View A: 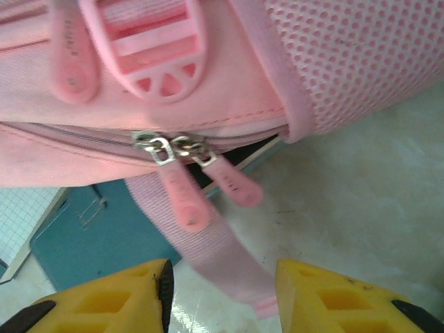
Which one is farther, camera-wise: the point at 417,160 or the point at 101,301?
point at 417,160

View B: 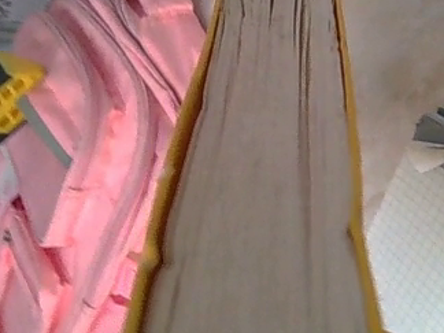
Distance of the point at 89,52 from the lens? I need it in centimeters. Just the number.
42.9

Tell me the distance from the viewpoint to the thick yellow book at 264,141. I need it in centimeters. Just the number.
7.7

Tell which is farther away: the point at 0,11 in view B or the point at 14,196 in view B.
point at 0,11 in view B

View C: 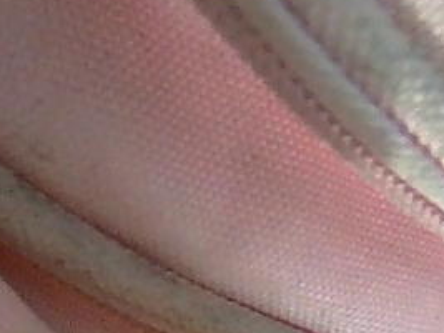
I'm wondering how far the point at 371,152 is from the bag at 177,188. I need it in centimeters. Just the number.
2.4

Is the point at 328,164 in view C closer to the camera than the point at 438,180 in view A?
Yes.

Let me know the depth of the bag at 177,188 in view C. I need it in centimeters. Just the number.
8.3

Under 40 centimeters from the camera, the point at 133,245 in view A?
Yes.

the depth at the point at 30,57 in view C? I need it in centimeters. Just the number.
7.7

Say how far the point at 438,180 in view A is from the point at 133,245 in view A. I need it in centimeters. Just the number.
18.7

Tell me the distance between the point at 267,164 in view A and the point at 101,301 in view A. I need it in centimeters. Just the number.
12.7

